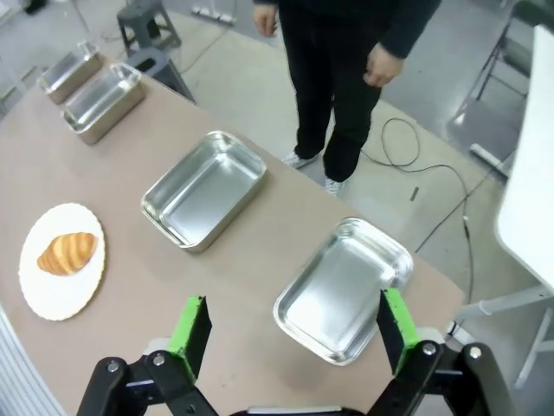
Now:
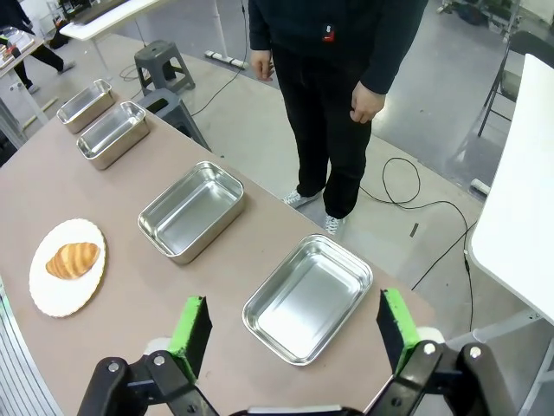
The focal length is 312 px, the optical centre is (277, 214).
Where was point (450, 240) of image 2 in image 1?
[450, 205]
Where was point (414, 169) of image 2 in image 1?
[413, 131]
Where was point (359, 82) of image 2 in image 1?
[378, 45]
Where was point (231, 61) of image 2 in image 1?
[219, 17]
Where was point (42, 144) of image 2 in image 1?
[23, 118]
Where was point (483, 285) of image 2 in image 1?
[483, 252]
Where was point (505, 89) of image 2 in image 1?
[508, 57]
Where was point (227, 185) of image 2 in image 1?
[241, 158]
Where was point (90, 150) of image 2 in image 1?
[77, 122]
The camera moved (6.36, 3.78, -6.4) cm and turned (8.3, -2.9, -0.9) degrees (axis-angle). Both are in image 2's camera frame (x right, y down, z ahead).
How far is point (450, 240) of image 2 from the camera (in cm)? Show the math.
Same point in image 1: (450, 205)
Lens distortion: too large to triangulate
Estimated depth: about 145.7 cm
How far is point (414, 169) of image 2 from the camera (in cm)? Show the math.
Same point in image 1: (413, 131)
Lens distortion: too large to triangulate
Estimated depth: about 170.6 cm
